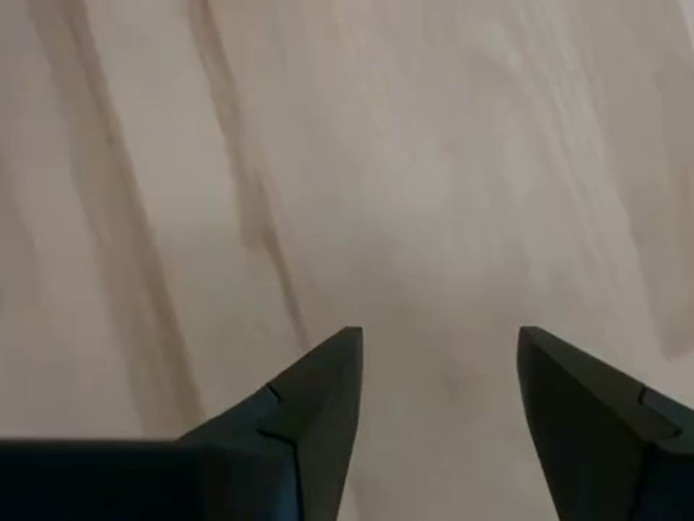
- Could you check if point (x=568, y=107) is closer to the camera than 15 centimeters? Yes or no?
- No
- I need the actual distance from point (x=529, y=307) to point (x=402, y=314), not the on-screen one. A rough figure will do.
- 5 centimeters
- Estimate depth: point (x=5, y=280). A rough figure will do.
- 20 centimeters
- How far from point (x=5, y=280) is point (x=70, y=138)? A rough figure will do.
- 6 centimeters
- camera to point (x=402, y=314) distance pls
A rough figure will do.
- 19 centimeters
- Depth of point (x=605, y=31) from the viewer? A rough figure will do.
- 18 centimeters
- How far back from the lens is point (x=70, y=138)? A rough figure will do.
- 20 centimeters
